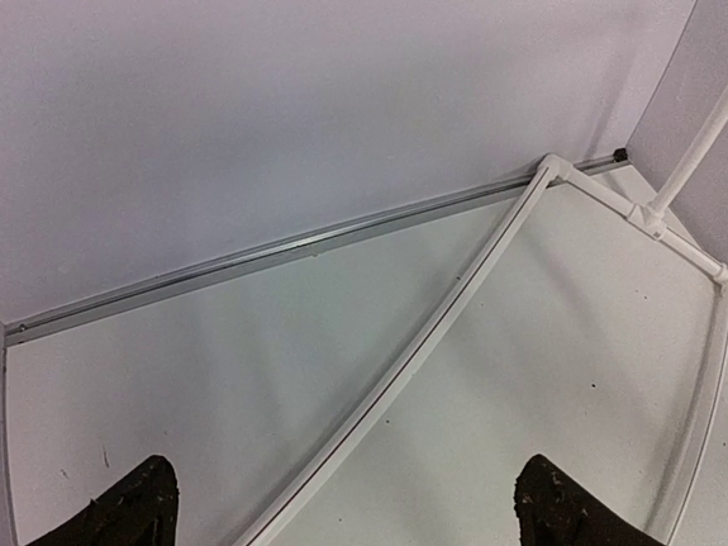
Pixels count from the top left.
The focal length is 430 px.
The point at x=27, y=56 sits 264 mm from the camera.
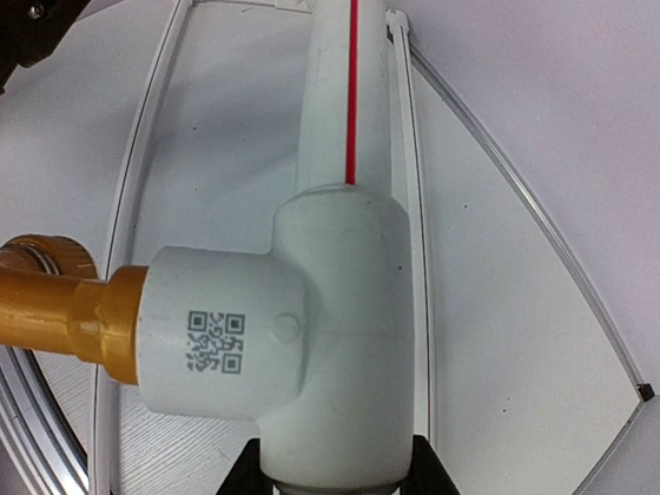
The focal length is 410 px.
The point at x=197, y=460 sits 409 mm from the camera.
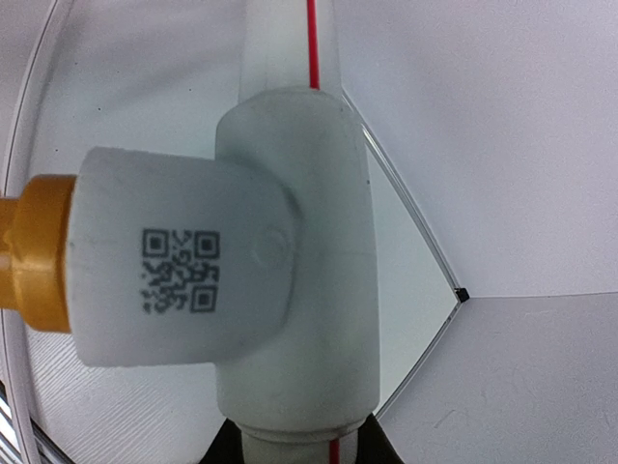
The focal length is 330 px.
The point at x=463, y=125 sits 490 mm from the camera.
